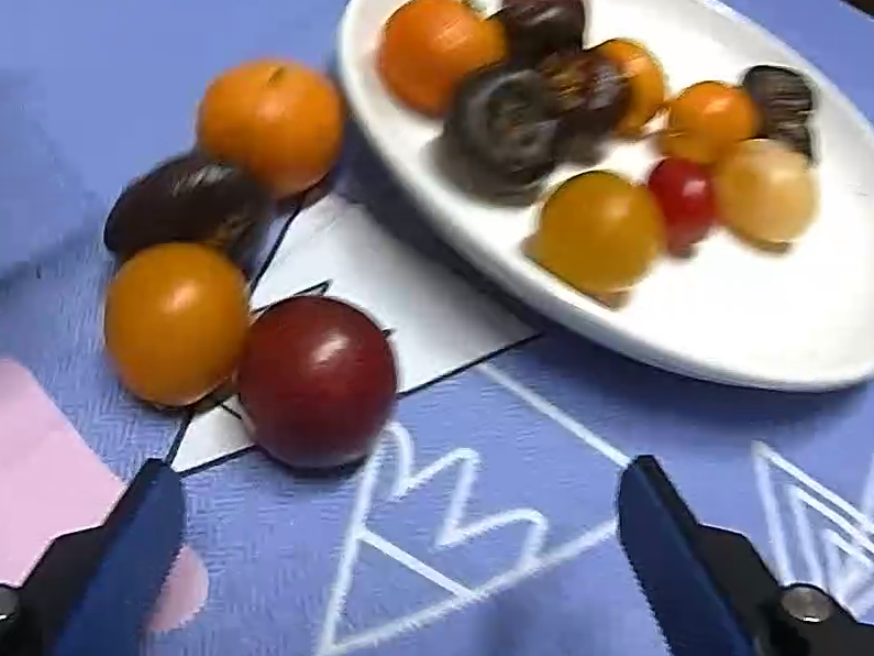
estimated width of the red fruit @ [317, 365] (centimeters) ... 4
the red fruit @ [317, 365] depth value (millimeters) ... 141
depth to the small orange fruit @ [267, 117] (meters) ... 0.19
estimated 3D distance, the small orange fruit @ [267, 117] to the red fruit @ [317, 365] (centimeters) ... 9
